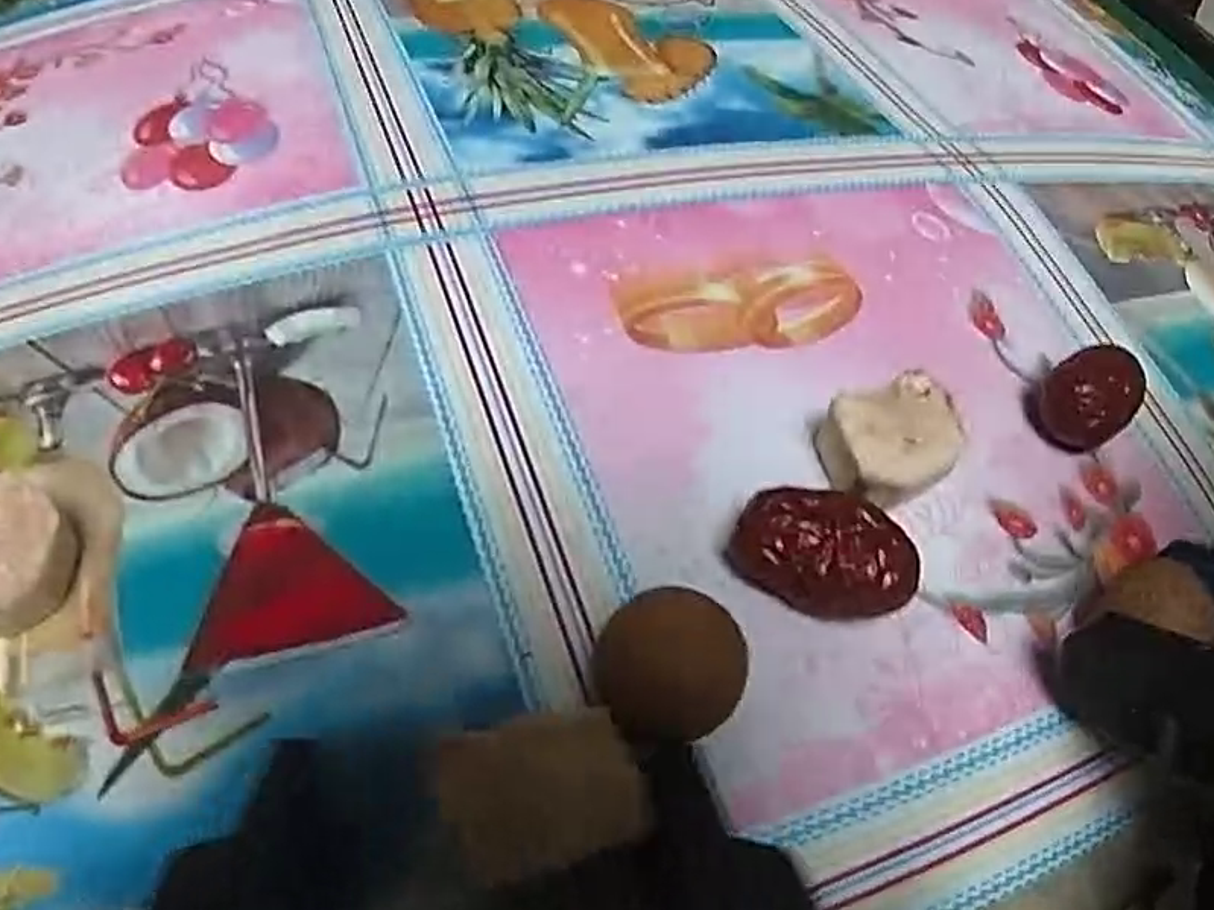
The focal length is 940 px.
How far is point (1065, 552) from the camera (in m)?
0.14
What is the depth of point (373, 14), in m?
0.24
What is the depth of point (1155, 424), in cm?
16.2
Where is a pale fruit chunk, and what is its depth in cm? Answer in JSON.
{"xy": [888, 442], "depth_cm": 14.1}
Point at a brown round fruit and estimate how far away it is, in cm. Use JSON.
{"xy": [669, 669], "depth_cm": 11.5}
